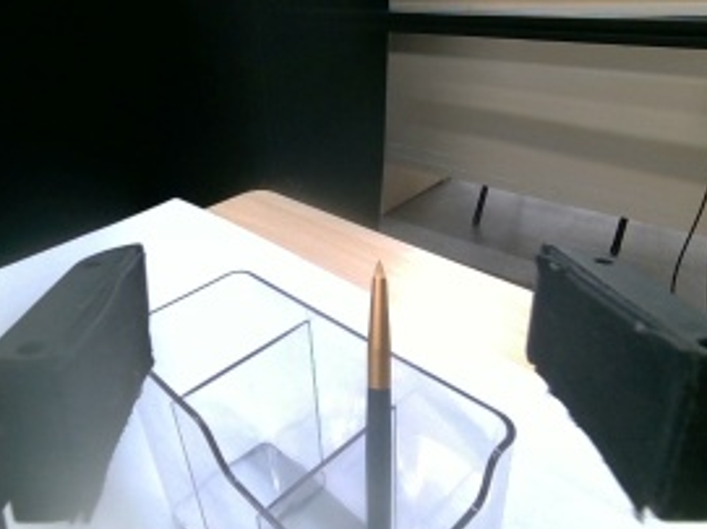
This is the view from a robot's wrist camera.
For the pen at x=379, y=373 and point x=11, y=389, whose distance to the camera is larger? the pen at x=379, y=373
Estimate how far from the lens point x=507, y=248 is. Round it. 1.8 metres
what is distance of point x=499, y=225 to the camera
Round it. 1.9 metres
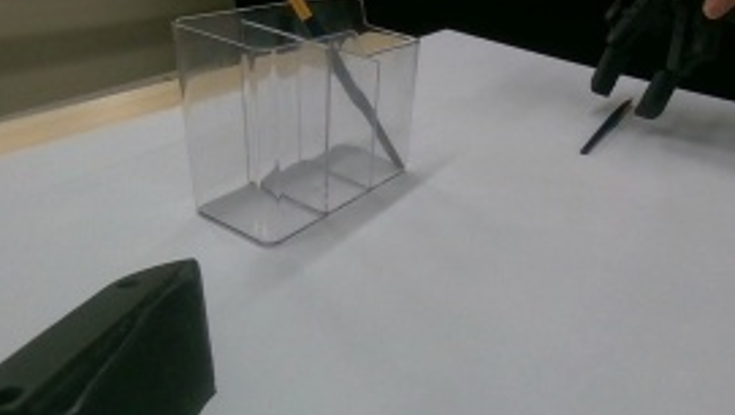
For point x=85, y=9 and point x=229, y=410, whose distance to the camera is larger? point x=85, y=9
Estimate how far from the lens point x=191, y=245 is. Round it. 0.3 metres
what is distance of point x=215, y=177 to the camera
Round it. 0.3 metres
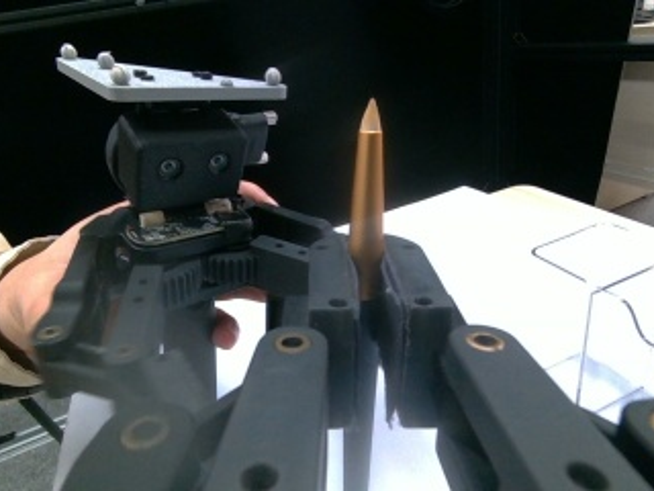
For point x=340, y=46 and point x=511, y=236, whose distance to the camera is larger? point x=340, y=46
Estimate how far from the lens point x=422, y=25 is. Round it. 1.4 metres
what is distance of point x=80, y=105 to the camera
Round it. 1.1 metres
